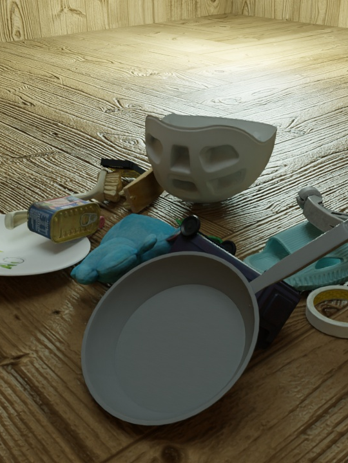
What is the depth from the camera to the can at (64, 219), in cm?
91.2
